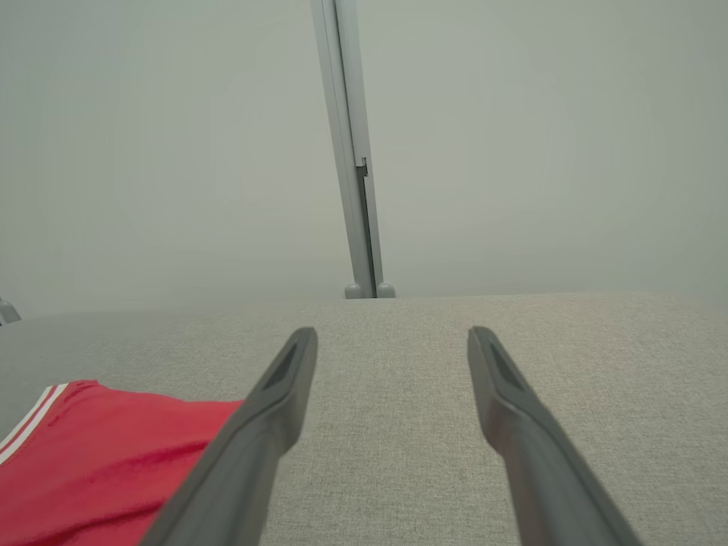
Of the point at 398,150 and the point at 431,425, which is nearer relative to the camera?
the point at 431,425

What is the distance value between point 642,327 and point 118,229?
1.01 m

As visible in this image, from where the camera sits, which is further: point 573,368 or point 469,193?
point 469,193

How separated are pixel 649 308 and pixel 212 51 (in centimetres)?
79.4

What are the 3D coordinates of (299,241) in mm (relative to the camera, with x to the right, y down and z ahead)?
(-139, -67, 827)

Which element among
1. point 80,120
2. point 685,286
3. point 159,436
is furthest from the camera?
point 80,120

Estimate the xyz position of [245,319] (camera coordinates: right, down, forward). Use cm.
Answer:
(-15.2, 6.0, 48.3)

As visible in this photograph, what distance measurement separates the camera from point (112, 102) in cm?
76.8

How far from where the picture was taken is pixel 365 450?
26.0 centimetres

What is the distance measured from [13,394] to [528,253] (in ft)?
2.64

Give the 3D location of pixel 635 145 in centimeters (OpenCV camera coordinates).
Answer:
(47.5, -22.5, 63.6)

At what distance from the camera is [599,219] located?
697 millimetres

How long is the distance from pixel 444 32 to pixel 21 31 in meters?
0.78

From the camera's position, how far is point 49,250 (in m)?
0.94

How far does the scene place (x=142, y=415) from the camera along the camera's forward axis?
27.9 cm

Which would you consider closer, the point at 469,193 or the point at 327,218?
the point at 469,193

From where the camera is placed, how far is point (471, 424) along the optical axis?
27.0 cm

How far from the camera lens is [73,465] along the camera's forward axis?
0.23m

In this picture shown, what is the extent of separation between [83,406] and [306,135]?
58.0 centimetres

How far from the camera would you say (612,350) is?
334mm

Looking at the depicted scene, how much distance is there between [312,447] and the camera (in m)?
0.27

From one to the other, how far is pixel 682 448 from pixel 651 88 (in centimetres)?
61.7

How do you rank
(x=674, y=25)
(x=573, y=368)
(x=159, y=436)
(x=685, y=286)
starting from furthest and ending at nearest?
(x=685, y=286)
(x=674, y=25)
(x=573, y=368)
(x=159, y=436)
